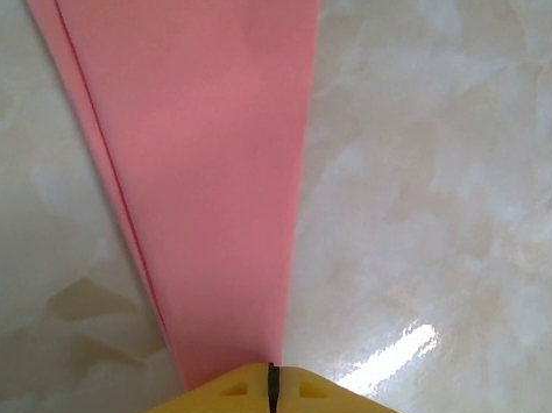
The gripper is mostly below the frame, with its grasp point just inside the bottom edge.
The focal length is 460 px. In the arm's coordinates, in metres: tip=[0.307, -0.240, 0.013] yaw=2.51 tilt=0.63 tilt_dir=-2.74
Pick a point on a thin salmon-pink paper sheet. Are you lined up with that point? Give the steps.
Thin salmon-pink paper sheet: at (182, 42)
Going straight down, the gripper lands at: (268, 389)
Offset right in the image ≈ -0.022 m
Offset up in the image ≈ 0.067 m
Image right, in the arm's axes = (cos(yaw), sin(yaw)) = (cos(2.51), sin(2.51)) = (-0.807, 0.590)
Image up, in the arm's axes = (-sin(yaw), cos(yaw)) = (-0.590, -0.807)
Move = offset right × image right + offset up × image up = -0.022 × (-0.807, 0.590) + 0.067 × (-0.590, -0.807) = (-0.022, -0.067) m
New position = tip + move = (0.307, -0.240) + (-0.022, -0.067) = (0.285, -0.307) m
Length of the move = √((-0.022)² + (-0.067)²) = 0.071 m
Lined up (within 0.02 m)? 0.071 ≥ 0.02, so no
